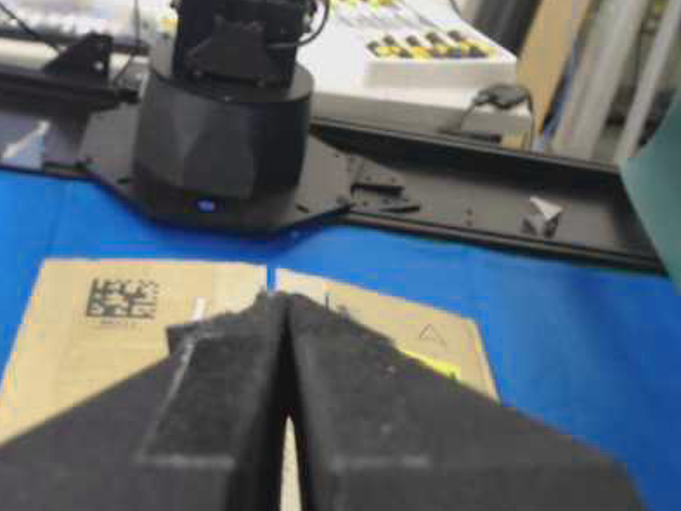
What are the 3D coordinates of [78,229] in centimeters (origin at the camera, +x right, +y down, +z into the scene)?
(-17.9, -1.8, 76.4)

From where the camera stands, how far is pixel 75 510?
88 mm

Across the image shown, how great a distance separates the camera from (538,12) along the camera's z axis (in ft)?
10.240

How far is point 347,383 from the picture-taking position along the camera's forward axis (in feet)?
0.394

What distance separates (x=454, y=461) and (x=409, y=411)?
0.013 m

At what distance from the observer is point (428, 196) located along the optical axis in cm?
94.2

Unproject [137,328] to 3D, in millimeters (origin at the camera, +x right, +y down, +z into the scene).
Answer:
(-87, 31, 477)

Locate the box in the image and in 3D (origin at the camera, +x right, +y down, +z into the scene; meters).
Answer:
(97, 329), at (-0.103, 0.032, 0.472)

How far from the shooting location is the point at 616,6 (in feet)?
9.967

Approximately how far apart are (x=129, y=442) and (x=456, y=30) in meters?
1.364

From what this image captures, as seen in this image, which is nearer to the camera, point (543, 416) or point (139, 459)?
point (139, 459)

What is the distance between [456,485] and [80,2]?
119.6 cm

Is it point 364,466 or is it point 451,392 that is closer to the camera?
point 364,466

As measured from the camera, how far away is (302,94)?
0.796 m

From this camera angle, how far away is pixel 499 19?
312.3 centimetres

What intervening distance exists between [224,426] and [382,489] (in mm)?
17

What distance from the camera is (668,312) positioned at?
2.790 feet

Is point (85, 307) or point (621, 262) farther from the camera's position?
point (621, 262)
